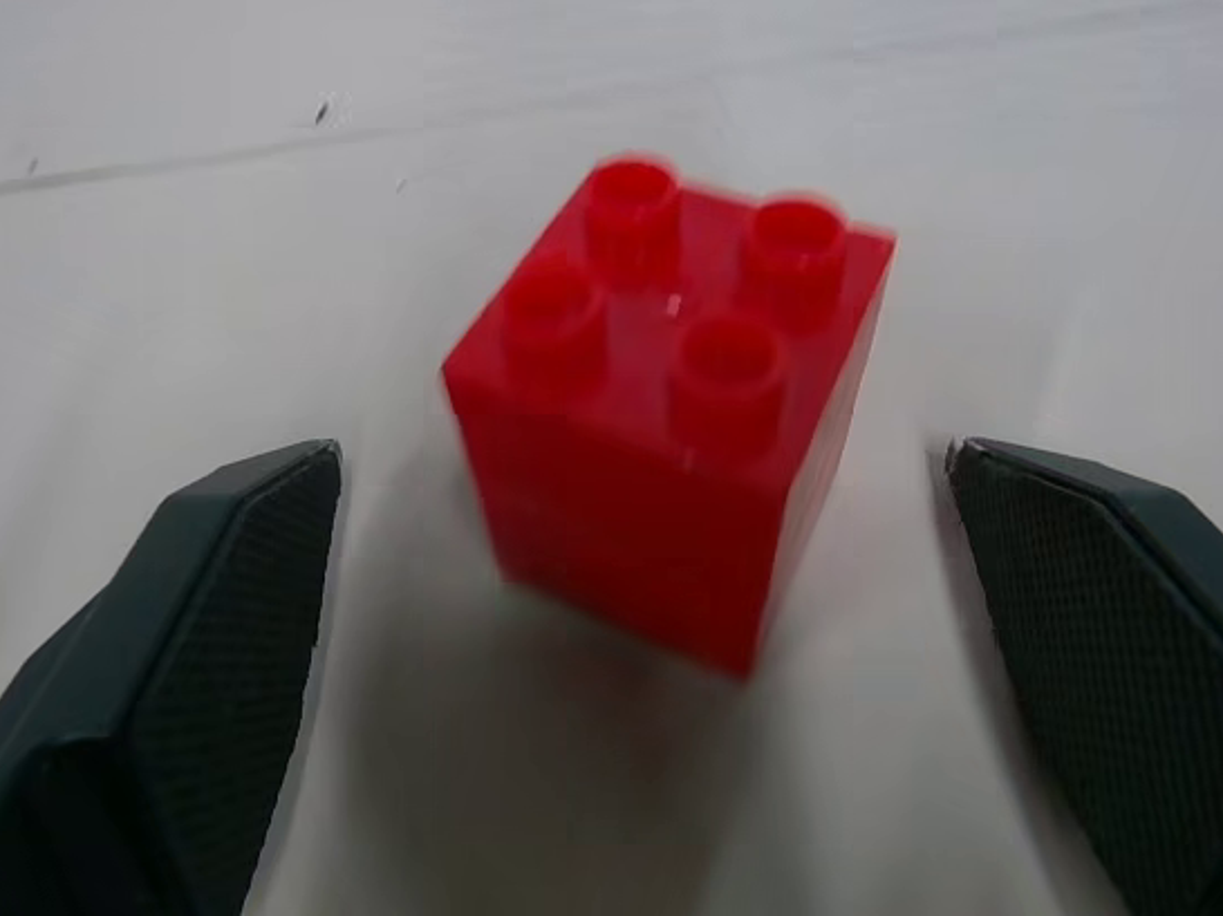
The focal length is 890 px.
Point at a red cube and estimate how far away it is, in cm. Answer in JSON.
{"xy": [652, 384], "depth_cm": 7.2}
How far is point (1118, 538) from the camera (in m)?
0.07
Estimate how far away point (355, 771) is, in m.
0.09
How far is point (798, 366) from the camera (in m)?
0.07
